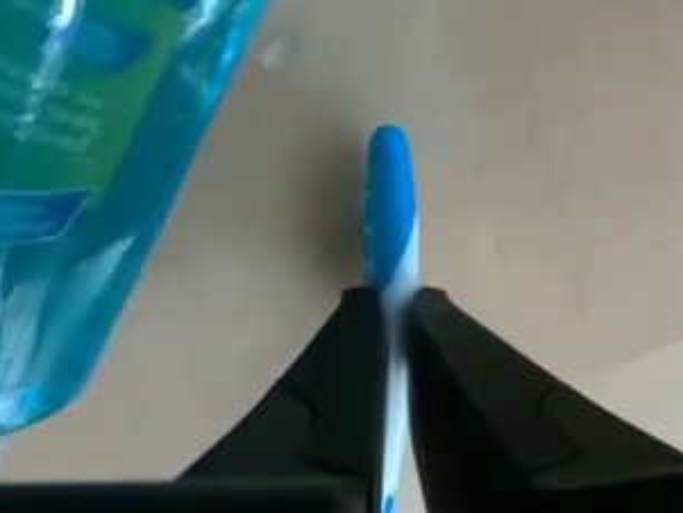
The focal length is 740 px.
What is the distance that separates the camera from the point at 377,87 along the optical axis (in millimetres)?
105

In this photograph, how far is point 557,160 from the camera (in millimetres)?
117

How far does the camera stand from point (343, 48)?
0.101 m

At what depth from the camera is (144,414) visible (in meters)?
0.123

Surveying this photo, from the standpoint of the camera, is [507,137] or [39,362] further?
[507,137]

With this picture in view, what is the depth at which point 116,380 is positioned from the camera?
0.119 metres

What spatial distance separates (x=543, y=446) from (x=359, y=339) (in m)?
0.029

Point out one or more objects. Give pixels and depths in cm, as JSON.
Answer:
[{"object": "blue toothbrush", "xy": [386, 232], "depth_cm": 10.6}, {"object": "blue bottle", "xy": [3, 209], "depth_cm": 8.1}]

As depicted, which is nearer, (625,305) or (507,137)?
(507,137)

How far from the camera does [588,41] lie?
108 mm

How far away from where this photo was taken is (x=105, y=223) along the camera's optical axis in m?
0.086

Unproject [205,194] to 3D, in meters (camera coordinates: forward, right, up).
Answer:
(0.107, -0.020, 0.009)

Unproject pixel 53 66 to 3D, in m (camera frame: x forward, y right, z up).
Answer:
(0.075, -0.030, 0.020)

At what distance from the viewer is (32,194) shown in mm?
81

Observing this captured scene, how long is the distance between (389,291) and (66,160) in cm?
4.9

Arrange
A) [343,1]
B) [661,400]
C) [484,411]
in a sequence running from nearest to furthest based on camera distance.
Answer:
1. [484,411]
2. [343,1]
3. [661,400]

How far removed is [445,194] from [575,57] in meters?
0.028
